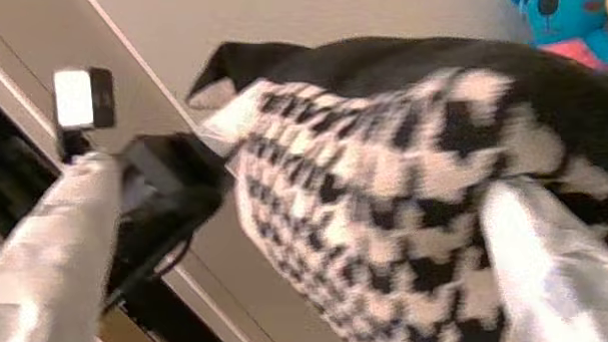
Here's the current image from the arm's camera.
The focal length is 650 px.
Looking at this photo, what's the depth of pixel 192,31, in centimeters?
67.5 centimeters
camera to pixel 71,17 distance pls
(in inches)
25.3 inches
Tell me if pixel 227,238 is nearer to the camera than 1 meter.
yes
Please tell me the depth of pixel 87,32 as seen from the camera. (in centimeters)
65.1 centimeters
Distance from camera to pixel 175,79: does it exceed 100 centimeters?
no
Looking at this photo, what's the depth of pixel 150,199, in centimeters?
43.2 centimeters
